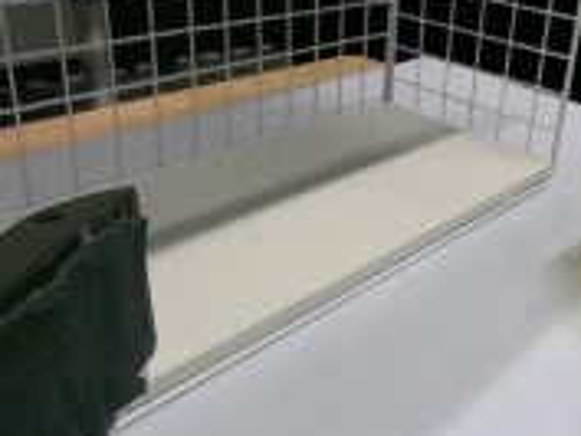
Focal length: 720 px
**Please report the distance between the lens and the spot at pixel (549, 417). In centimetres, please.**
28.1 cm.

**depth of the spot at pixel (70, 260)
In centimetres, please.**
8.0 cm.

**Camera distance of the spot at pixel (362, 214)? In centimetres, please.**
40.1 cm.

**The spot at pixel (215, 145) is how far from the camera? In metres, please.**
0.481 m.

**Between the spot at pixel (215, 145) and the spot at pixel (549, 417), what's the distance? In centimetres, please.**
28.3 cm.

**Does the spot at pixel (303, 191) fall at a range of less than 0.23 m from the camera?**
Nope.

